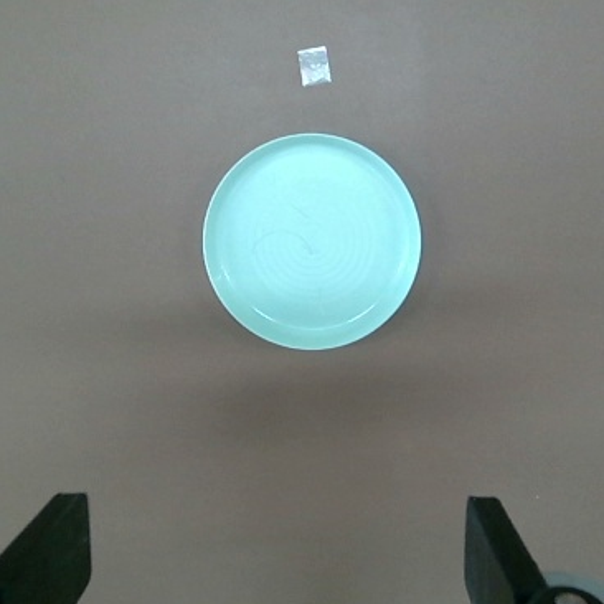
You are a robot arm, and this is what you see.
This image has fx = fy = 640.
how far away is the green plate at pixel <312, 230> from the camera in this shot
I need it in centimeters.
55.5 centimeters from the camera.
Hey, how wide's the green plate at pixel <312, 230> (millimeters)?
The green plate at pixel <312, 230>: about 185 millimeters.
